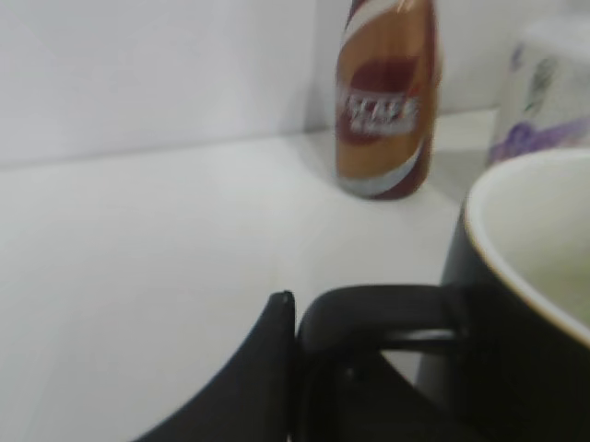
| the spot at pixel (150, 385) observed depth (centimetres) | 17.1 |
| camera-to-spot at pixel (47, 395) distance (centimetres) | 17.0 |
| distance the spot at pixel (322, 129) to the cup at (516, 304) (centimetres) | 27.9 |
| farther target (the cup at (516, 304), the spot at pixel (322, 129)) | spot at pixel (322, 129) |
